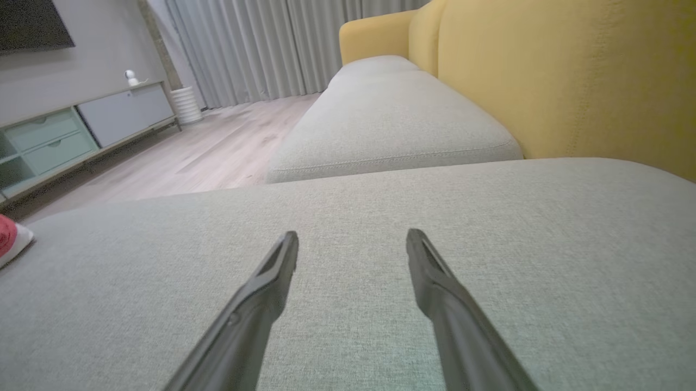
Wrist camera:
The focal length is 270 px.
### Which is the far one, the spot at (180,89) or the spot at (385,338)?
the spot at (180,89)

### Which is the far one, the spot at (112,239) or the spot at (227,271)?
the spot at (112,239)

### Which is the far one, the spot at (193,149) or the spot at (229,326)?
the spot at (193,149)

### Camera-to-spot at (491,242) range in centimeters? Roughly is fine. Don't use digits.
twenty-three centimetres

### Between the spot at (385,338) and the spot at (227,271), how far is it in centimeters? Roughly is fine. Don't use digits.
fifteen centimetres

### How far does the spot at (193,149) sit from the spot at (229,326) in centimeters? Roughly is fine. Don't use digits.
two hundred thirty-nine centimetres

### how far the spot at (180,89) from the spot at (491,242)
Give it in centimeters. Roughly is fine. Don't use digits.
three hundred forty-two centimetres

